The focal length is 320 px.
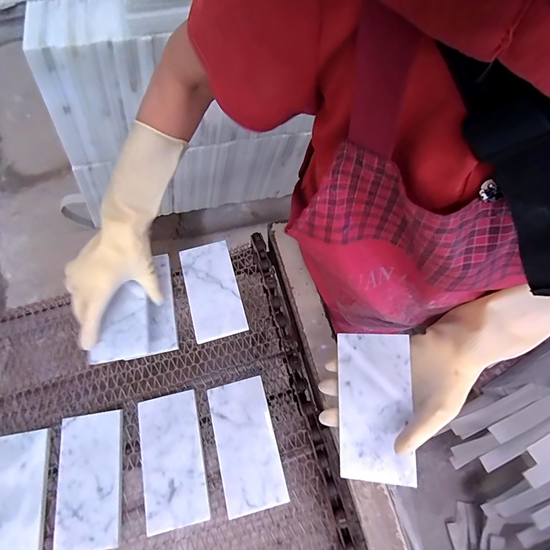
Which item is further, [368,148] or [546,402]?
[546,402]

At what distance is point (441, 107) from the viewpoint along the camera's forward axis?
0.179 meters

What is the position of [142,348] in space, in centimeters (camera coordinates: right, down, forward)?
(-17.8, 9.8, 43.6)

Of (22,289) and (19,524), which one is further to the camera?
(22,289)

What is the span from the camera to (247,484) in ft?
1.349

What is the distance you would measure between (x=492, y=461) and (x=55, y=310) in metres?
0.998

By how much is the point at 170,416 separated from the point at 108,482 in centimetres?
10.8

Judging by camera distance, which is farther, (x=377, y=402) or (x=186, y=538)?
(x=186, y=538)

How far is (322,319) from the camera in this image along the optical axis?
48.6 centimetres

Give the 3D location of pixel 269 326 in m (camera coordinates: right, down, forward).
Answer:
(-0.008, 0.081, 0.505)

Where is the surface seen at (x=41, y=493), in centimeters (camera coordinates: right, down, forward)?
(-30.5, 28.5, 42.2)

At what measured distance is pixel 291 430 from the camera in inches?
17.84

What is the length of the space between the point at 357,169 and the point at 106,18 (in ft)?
2.624

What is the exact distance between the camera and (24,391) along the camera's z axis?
1.582 ft

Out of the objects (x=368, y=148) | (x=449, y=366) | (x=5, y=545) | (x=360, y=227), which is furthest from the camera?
(x=5, y=545)

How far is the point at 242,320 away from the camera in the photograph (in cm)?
49.0

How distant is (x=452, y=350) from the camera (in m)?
0.332

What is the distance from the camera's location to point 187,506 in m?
0.409

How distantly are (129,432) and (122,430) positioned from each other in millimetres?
10

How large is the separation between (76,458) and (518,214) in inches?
21.62

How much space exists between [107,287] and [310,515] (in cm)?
39.3

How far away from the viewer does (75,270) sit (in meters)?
0.419

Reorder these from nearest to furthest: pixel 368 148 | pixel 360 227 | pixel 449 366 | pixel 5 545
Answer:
pixel 368 148, pixel 360 227, pixel 449 366, pixel 5 545
